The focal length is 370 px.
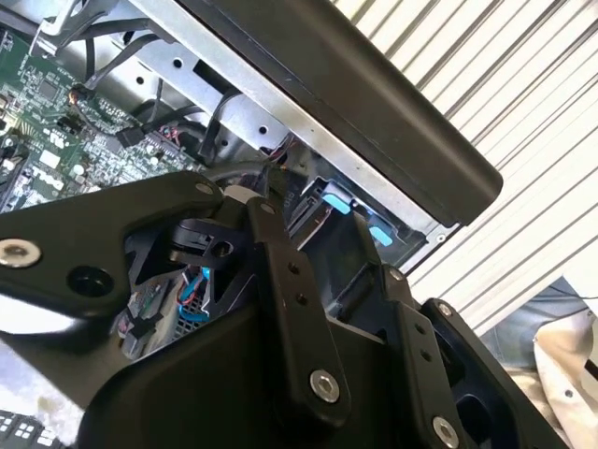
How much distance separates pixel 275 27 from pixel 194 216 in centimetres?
8.6

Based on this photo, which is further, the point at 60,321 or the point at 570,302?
the point at 570,302

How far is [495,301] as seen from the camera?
17.50 inches

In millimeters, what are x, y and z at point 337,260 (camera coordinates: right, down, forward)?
(15, 14, 141)

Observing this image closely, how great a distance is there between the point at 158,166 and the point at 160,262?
0.240 metres

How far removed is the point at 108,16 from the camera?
183mm

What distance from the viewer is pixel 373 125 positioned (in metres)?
0.162

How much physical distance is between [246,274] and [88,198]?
4.2 centimetres

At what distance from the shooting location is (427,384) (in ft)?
0.246

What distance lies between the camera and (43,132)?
0.299m

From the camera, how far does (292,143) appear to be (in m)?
0.235

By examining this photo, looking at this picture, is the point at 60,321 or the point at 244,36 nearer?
the point at 60,321

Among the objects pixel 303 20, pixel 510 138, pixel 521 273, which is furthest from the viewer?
pixel 521 273

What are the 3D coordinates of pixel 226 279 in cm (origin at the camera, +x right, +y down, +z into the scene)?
(-2.2, 1.7, 11.3)

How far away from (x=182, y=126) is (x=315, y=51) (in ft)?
0.588

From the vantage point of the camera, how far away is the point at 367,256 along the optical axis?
0.126m

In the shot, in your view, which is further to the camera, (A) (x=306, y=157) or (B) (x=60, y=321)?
(A) (x=306, y=157)

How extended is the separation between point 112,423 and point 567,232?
1.561ft

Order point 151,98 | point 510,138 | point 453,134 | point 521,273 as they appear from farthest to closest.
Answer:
point 521,273, point 510,138, point 151,98, point 453,134

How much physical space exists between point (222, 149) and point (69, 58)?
135mm

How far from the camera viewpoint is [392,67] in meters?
0.159

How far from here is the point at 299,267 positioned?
0.297 feet

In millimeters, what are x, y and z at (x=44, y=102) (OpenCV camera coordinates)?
(-200, -96, 288)
